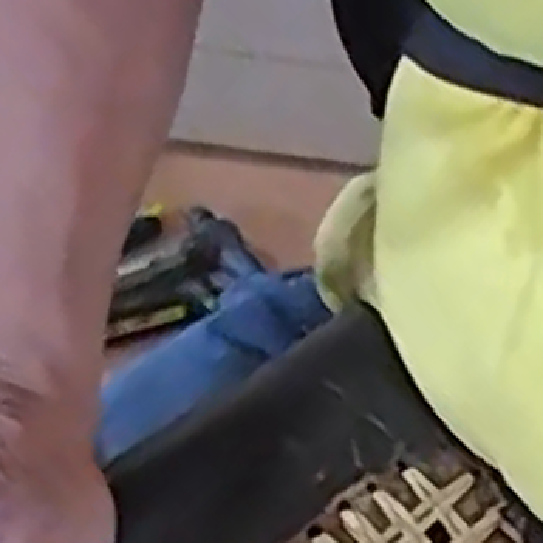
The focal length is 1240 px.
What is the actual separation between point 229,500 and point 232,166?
1.122 ft

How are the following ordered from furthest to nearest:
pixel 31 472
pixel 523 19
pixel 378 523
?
1. pixel 378 523
2. pixel 31 472
3. pixel 523 19

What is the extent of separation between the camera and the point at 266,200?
0.714 m

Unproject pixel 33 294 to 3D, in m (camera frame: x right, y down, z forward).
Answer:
(-0.070, 0.007, 0.364)

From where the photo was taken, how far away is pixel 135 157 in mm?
408

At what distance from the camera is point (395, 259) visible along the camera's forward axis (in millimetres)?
406

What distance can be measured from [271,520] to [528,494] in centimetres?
8.8

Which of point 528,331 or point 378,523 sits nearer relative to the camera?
point 528,331

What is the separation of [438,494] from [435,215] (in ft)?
0.281

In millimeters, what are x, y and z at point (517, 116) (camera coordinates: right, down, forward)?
(68, -43, 343)

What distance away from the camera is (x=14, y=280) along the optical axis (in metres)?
0.369

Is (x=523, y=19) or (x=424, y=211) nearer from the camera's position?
(x=523, y=19)

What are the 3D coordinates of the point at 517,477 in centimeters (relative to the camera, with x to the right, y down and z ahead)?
(7.2, 6.0, 36.0)

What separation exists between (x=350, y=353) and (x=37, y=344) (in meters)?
0.125

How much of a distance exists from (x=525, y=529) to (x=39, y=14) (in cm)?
21.7

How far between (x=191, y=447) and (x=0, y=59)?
0.138 metres

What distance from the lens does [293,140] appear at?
73.0cm

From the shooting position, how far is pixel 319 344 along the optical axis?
1.451 ft

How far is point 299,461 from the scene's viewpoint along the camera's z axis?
415 mm

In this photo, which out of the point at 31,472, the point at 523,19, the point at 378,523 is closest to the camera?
the point at 523,19

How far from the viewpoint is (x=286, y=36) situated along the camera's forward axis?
72.6 centimetres

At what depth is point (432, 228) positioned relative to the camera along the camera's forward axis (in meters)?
0.386
